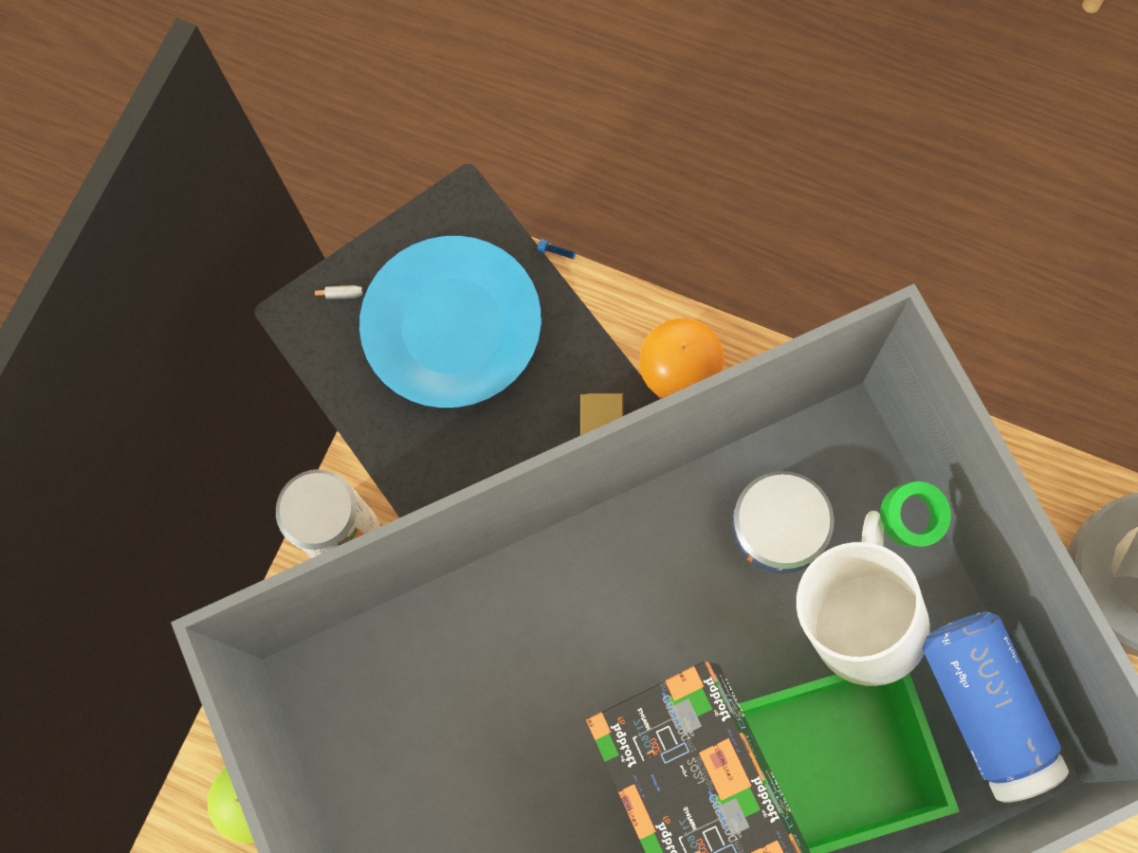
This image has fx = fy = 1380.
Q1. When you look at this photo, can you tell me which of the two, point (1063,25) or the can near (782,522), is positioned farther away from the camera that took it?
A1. point (1063,25)

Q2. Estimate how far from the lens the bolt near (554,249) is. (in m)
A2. 1.283

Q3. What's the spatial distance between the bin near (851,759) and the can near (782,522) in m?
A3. 0.205

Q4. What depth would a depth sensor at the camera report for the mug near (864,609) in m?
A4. 1.111

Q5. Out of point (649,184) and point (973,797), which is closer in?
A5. point (973,797)

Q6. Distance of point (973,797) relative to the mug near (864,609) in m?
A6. 0.190

